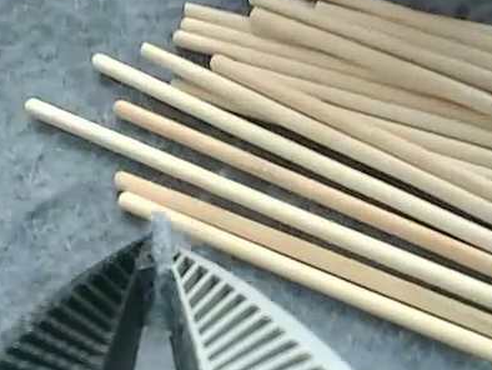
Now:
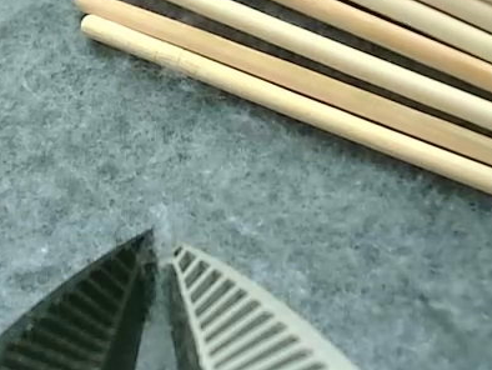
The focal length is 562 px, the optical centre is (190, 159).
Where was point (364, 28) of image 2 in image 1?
[348, 206]
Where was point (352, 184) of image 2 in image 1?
[343, 338]
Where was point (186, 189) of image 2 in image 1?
hidden
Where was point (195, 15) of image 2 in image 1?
[209, 194]
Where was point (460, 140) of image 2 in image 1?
[433, 303]
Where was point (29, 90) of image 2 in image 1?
[71, 251]
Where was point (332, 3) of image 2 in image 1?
[323, 186]
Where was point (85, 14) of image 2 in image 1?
[121, 191]
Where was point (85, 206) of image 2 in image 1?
hidden
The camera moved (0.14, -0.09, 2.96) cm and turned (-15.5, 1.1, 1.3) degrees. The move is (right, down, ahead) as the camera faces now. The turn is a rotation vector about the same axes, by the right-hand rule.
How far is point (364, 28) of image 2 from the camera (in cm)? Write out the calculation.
Same point in image 1: (348, 206)
Lens distortion: small
Without the rotation = (348, 206) rotated by (15.5, -1.1, -1.3) degrees = (338, 49)
Shift in x = 338 − 364 = -26 px
Pixels from centre = 338 − 190 = 148 px
Depth = (focal length × move right − pixels from centre × move ahead) ÷ shift = (562 × 0.14 − 148 × 2.96) ÷ (-26) = (78.68 − 438.08) ÷ (-26) = -359.4 ÷ (-26) = 13.8 cm
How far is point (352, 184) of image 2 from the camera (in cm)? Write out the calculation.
Same point in image 1: (343, 338)
Lens distortion: small
Without the rotation = (343, 338) rotated by (15.5, -1.1, -1.3) degrees = (327, 177)
Shift in x = 327 − 352 = -25 px
Pixels from centre = 327 − 190 = 137 px
Depth = (focal length × move right − pixels from centre × move ahead) ÷ shift = (562 × 0.14 − 137 × 2.96) ÷ (-25) = (78.68 − 405.52) ÷ (-25) = -326.84 ÷ (-25) = 13.1 cm
